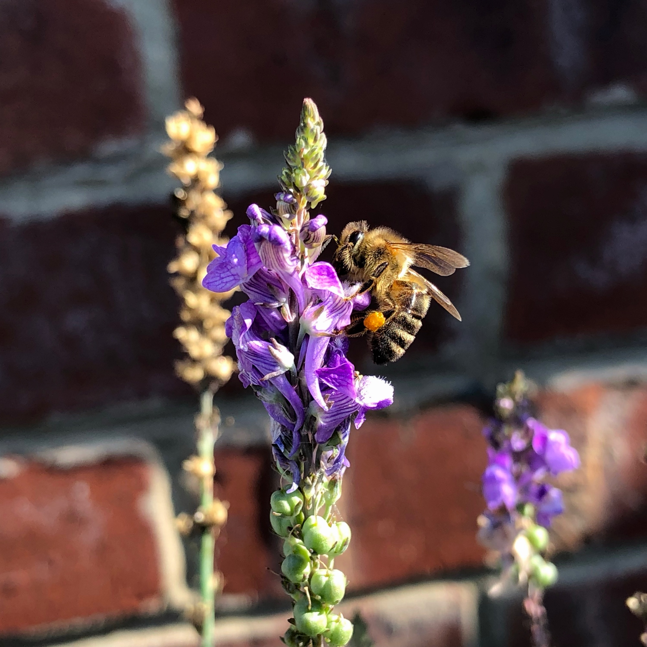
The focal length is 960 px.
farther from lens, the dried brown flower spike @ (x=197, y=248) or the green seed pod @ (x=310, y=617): The dried brown flower spike.
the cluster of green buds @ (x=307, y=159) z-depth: 8.3 centimeters.
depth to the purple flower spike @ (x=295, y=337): 9.0 centimeters.
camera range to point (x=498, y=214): 14.2 centimeters.
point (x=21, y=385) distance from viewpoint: 14.0 centimeters.
